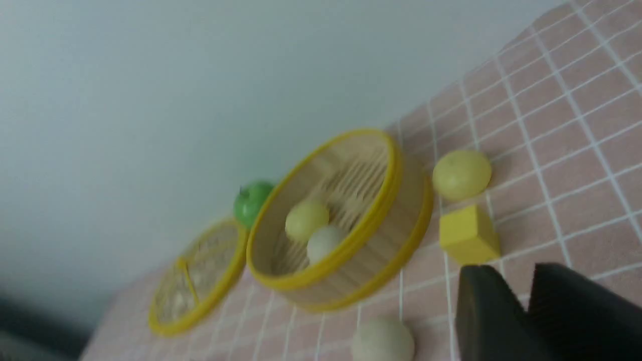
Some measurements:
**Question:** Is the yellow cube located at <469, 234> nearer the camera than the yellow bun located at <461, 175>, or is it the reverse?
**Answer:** yellow cube

